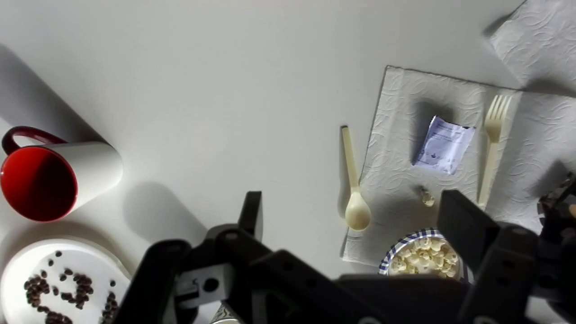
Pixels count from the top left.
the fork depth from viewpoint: 0.441 meters
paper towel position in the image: <401, 113>
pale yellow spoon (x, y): <357, 211>
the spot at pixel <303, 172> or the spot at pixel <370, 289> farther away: the spot at pixel <303, 172>
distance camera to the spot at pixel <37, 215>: 0.383 meters
